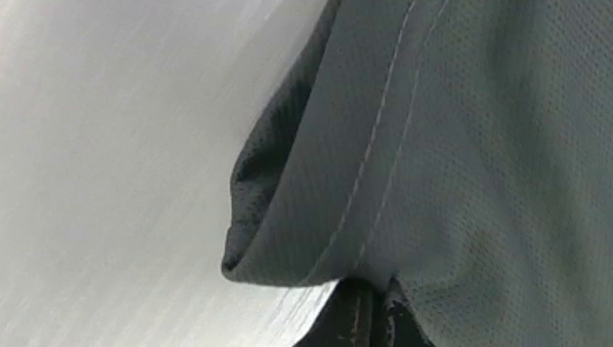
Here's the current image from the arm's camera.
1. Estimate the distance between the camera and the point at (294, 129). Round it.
About 0.14 meters
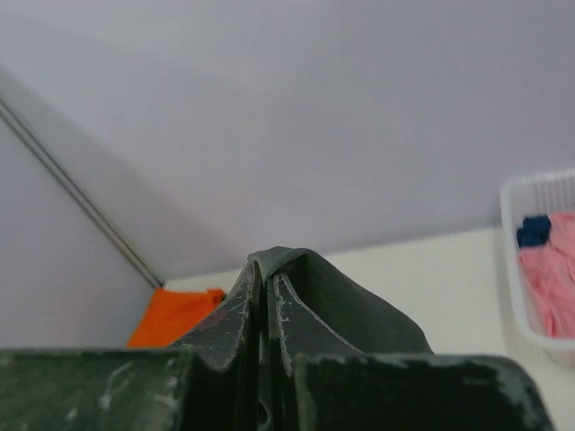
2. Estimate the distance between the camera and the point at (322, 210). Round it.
About 0.87 meters
